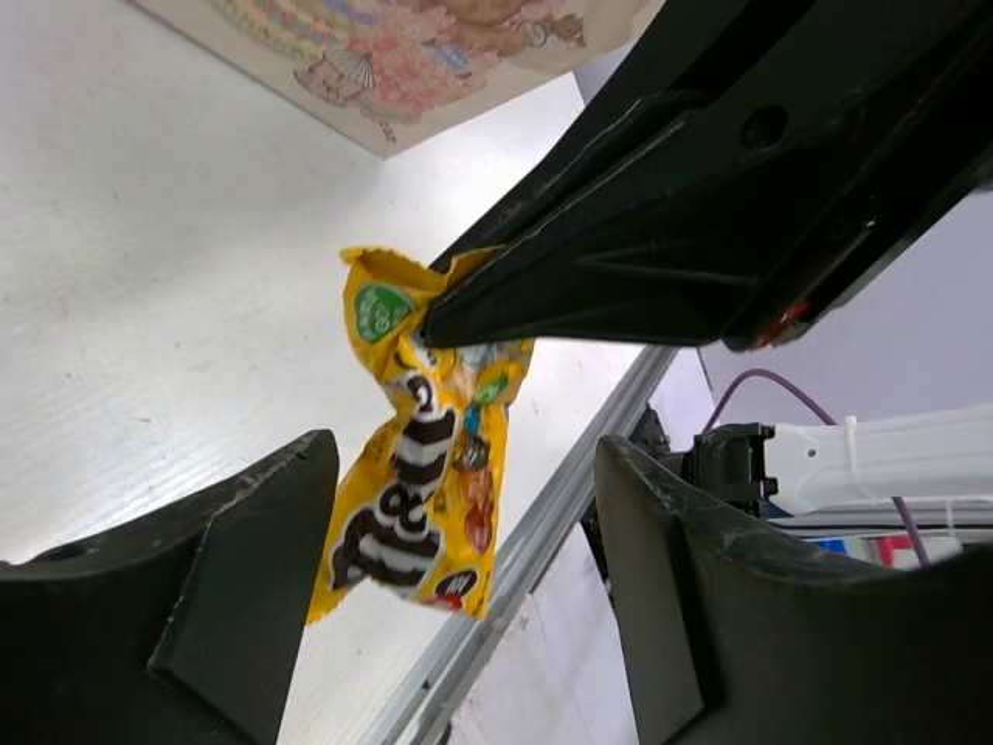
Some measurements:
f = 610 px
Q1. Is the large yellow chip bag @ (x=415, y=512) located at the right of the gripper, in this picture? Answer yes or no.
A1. No.

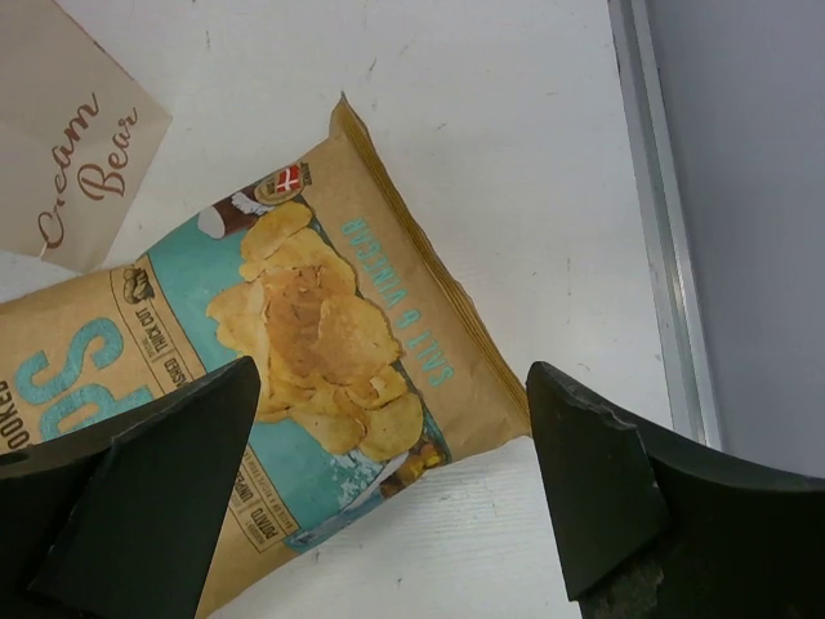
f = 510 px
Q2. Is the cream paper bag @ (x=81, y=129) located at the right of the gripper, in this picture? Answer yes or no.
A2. No.

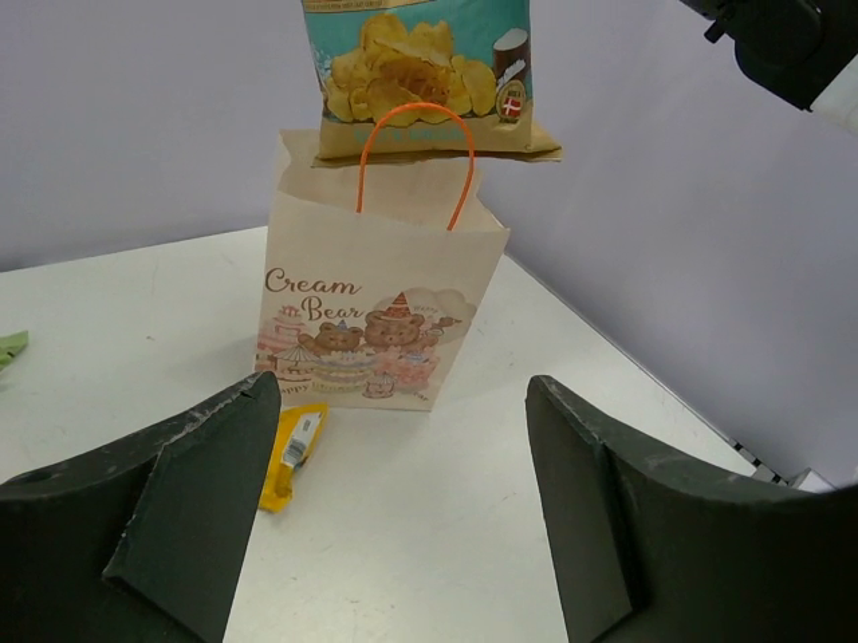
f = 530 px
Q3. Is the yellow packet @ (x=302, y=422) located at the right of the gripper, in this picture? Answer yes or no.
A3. No.

